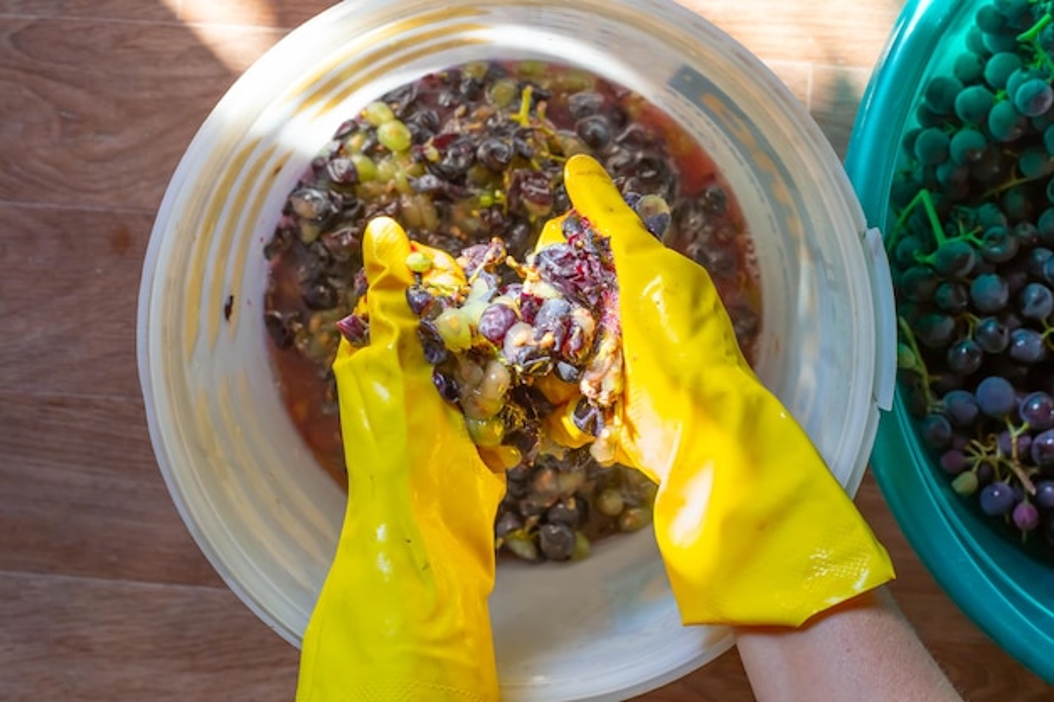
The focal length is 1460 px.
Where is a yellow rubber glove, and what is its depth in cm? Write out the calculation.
Location: (719, 443)
Endpoints: (578, 157), (807, 618)
Span in the image = √((807 − 578)² + (618 − 157)²) = 515 px
Actual span ≈ 22.8 cm
Depth = focal length × actual span ÷ span in the image = 1460 × 22.8 ÷ 515 = 64.6 cm
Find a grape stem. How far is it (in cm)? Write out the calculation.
Location: (918, 361)
Endpoints: (901, 317), (933, 406)
Span in the image = √((933 − 901)² + (406 − 317)²) = 95 px
Actual span ≈ 4.8 cm
Depth = focal length × actual span ÷ span in the image = 1460 × 4.8 ÷ 95 = 73.8 cm
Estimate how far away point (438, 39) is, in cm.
74.0
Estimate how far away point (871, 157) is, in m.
0.715
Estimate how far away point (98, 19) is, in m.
0.772
